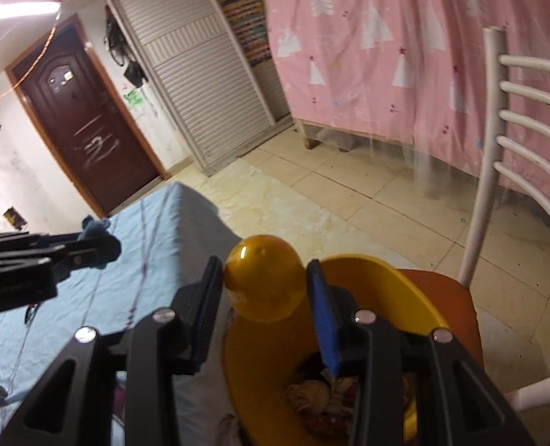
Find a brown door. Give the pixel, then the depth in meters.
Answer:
[86, 117], 1.975 meters

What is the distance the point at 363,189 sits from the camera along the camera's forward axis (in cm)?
135.0

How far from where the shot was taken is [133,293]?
22.0cm

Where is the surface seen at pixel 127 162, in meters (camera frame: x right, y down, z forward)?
(-1.497, -0.601, 2.368)

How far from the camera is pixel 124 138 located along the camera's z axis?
2261 millimetres

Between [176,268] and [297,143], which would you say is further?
[297,143]

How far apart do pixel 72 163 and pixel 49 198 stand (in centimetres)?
44.1

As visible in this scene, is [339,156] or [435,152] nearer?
[435,152]

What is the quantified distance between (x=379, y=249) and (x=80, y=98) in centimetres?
277.8

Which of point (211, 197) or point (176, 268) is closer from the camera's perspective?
point (176, 268)

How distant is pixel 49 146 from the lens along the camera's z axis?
178.5 cm

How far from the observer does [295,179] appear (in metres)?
1.666

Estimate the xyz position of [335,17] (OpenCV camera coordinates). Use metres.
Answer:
(0.312, -0.993, 0.990)

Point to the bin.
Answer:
(259, 398)

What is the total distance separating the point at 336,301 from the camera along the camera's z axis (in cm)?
9.1

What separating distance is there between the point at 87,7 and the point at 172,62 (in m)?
1.237

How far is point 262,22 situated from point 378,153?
1.587 metres

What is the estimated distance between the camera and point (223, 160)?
2191 mm

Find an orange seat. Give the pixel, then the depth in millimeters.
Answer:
[449,299], 392 millimeters

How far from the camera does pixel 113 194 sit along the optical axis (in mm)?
2408
